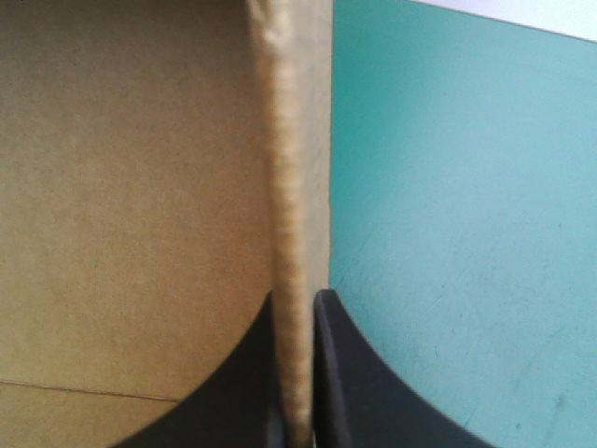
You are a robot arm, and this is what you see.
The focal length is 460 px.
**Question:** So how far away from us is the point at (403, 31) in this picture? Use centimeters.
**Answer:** 52.7 cm

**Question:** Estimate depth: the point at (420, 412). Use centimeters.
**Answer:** 6.9 cm

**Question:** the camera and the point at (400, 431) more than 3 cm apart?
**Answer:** yes

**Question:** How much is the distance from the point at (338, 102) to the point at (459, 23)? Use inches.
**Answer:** 6.4 in

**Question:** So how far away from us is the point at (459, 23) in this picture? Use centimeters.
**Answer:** 51.6 cm

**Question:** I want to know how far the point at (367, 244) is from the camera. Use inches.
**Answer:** 17.1 in

